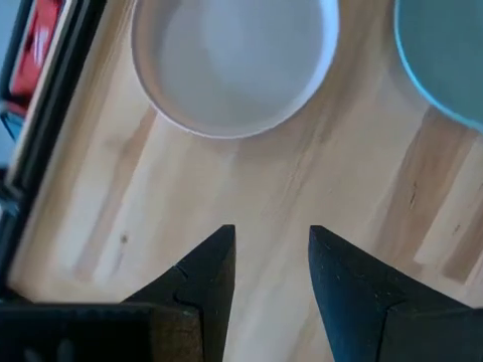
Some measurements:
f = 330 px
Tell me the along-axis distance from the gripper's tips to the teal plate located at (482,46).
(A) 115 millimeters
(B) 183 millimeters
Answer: B
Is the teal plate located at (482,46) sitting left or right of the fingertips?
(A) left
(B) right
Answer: B
